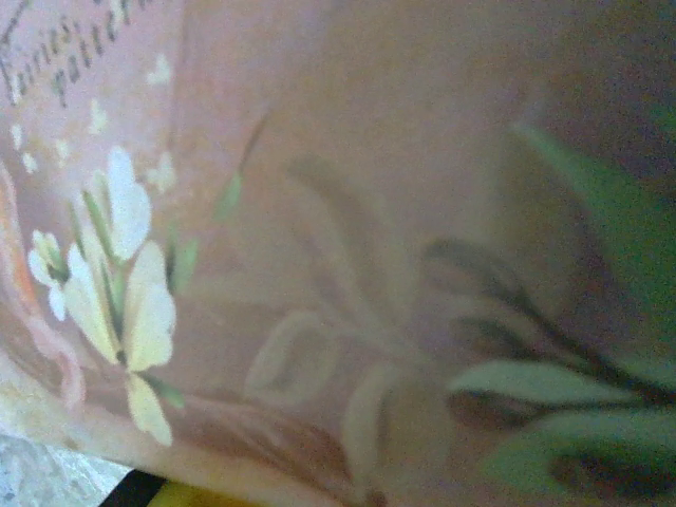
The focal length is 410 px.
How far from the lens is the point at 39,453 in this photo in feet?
1.228
